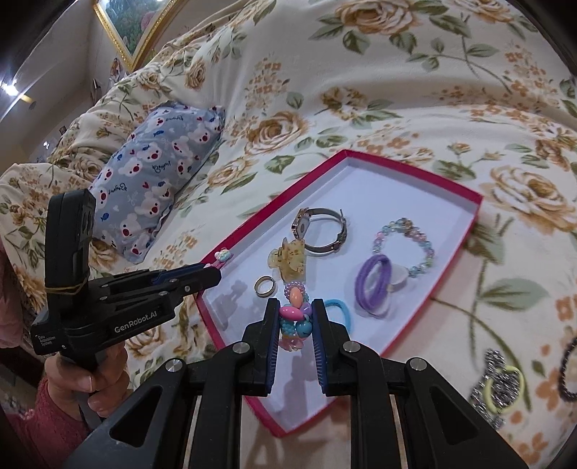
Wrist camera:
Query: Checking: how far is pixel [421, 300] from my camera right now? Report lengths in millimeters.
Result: about 160mm
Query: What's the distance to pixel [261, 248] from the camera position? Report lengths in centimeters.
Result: about 27.2cm
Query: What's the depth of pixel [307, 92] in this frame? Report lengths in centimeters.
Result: about 41.6cm
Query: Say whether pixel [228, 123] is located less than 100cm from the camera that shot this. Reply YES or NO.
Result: YES
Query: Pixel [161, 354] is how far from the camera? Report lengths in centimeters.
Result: about 24.6cm
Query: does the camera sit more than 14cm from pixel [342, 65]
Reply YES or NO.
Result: YES
